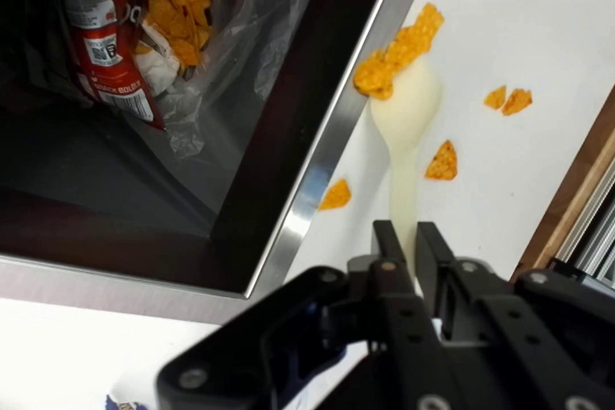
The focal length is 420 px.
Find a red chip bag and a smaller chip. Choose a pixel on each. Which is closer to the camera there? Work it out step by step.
Red chip bag: pixel (104, 20), depth ≈ 34.0 cm
Smaller chip: pixel (337, 197), depth ≈ 22.7 cm
Depths: 22.7 < 34.0
Closer: smaller chip
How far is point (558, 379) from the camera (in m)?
0.075
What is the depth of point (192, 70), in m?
0.472
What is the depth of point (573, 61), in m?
0.286
